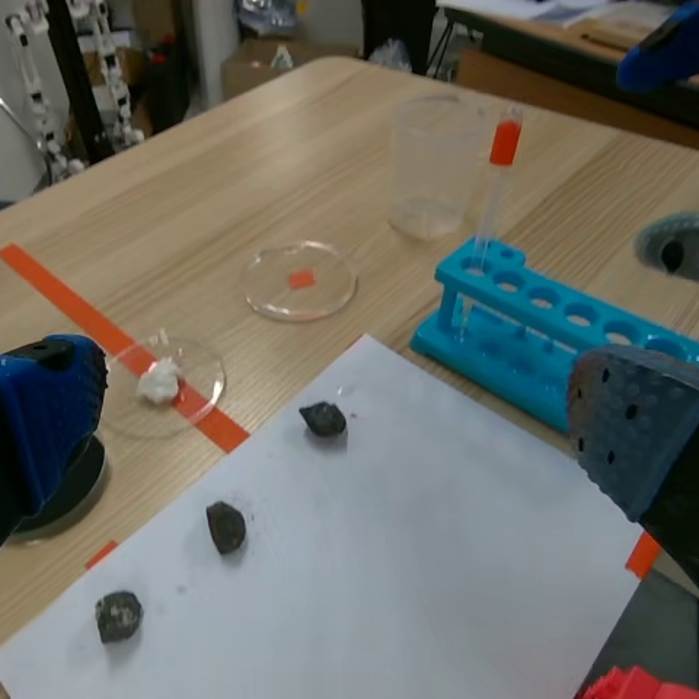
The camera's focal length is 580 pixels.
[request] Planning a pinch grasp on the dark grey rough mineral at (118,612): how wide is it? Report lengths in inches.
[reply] about 0.8 inches
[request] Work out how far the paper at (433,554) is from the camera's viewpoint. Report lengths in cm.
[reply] about 29.9 centimeters
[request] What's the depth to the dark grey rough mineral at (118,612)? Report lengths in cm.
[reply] about 26.9 centimeters
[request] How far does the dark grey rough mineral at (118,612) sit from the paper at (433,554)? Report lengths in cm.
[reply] about 16.1 centimeters
